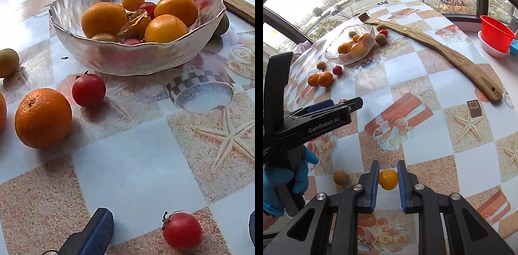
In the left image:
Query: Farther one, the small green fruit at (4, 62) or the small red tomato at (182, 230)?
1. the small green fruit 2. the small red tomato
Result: 1
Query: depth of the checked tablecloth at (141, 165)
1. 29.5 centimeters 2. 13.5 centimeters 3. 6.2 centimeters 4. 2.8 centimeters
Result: 2
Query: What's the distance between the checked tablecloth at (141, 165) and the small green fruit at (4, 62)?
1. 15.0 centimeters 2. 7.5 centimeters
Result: 1
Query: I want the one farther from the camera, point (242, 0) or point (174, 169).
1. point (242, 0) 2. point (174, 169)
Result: 1
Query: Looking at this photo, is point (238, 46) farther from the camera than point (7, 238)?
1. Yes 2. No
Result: 1
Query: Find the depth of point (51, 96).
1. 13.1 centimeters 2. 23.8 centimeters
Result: 1
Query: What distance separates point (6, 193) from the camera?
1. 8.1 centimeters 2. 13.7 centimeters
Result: 2
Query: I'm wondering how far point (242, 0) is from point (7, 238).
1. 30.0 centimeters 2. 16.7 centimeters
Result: 1
